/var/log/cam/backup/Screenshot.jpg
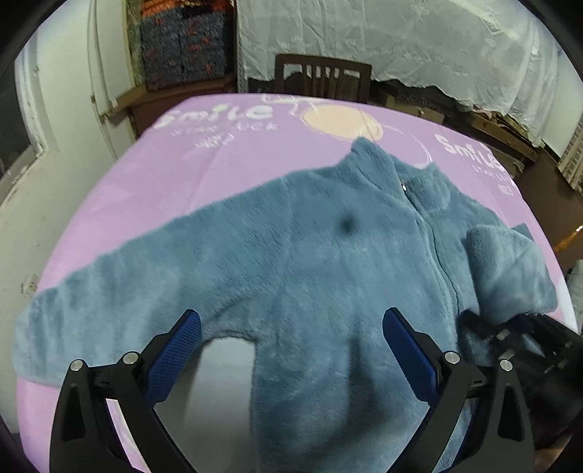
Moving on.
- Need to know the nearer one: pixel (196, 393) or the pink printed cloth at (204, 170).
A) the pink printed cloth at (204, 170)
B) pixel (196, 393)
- B
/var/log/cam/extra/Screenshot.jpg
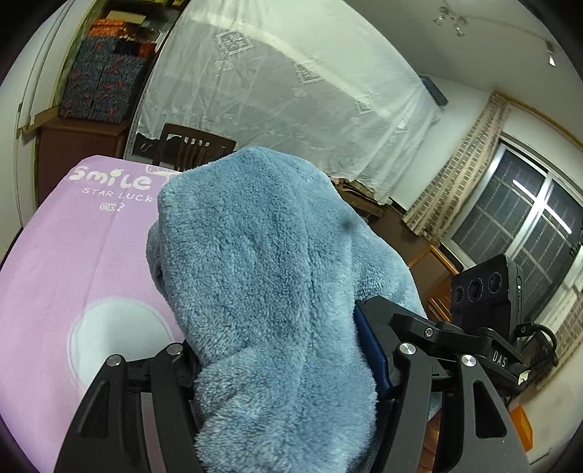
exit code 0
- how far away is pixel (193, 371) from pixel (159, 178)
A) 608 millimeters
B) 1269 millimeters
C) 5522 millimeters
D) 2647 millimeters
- A
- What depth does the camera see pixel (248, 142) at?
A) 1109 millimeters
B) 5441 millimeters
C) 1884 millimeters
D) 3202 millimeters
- A
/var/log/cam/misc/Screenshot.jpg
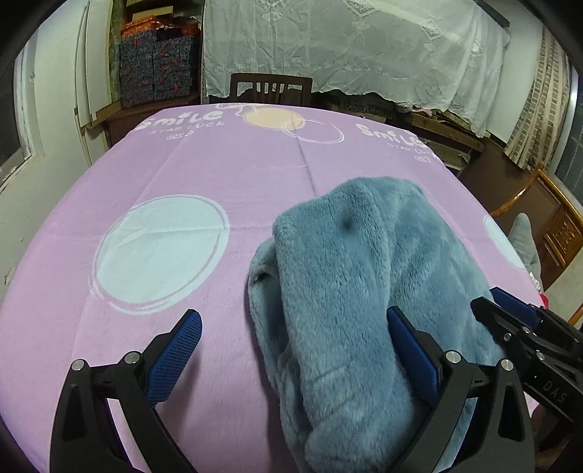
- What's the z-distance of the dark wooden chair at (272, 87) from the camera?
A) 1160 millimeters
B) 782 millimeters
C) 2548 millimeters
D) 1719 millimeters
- B
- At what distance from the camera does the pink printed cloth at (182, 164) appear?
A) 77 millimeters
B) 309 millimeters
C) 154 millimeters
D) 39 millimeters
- B
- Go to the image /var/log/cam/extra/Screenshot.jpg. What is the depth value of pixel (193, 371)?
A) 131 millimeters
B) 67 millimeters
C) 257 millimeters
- B
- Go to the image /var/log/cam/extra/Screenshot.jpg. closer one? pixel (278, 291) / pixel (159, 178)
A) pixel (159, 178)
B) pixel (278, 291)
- B
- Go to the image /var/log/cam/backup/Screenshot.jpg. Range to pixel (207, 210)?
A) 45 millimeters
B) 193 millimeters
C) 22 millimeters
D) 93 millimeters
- B
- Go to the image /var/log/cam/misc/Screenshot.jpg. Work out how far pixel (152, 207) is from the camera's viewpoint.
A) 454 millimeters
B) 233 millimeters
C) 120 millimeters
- B
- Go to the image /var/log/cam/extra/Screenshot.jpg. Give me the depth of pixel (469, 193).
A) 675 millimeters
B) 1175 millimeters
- B
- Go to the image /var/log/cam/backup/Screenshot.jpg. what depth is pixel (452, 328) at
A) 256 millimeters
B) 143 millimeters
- B
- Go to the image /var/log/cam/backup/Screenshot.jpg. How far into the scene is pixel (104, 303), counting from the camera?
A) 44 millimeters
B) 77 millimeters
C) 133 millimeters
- C
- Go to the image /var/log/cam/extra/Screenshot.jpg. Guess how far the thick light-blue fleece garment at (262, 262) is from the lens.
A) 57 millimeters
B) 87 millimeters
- B
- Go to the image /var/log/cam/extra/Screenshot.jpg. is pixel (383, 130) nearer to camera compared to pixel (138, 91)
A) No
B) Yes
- A
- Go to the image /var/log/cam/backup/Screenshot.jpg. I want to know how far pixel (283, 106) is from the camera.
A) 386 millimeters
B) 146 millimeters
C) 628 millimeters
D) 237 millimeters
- A
